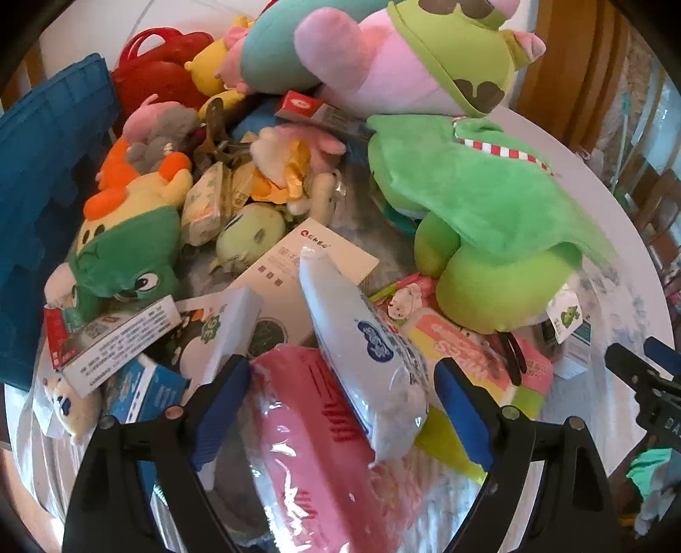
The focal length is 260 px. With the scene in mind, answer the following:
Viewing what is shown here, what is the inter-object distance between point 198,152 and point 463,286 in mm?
284

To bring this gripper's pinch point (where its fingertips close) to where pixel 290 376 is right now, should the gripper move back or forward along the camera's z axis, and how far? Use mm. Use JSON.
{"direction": "back", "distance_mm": 26}

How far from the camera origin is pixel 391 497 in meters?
0.091

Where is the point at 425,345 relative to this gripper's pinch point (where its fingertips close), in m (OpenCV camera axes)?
(0.056, 0.002, 0.030)

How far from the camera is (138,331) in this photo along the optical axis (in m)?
0.112

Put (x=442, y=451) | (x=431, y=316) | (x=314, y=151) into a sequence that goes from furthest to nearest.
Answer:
(x=314, y=151) → (x=431, y=316) → (x=442, y=451)

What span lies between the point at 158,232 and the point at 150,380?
0.432 feet

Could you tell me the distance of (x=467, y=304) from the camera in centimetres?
15.3

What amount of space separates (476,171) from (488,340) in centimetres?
11.4

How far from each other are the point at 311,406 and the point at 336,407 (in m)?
0.011

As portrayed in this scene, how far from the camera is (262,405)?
101mm

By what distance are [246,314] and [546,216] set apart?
0.168 m

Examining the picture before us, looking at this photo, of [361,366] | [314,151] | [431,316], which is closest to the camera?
[361,366]

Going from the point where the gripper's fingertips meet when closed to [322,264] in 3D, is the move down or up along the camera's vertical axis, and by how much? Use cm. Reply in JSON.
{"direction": "up", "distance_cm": 4.7}

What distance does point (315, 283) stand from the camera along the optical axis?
122 mm

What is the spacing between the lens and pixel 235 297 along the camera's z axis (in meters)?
0.132

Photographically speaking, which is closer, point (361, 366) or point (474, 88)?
point (361, 366)

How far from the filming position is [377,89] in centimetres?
15.1

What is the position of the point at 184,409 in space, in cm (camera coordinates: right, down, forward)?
(-5.2, 4.0, 7.0)

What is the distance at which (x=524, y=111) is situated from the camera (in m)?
0.553

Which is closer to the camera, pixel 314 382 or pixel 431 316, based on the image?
pixel 314 382

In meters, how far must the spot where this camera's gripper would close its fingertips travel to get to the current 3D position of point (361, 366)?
0.031

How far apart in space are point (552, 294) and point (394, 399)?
0.115 metres

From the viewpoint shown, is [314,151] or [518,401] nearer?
[518,401]

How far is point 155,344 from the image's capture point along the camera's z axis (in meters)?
0.128

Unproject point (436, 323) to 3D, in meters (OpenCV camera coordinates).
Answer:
(0.067, 0.024, 0.173)

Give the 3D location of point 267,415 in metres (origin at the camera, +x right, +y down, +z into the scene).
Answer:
(-0.030, 0.054, 0.099)
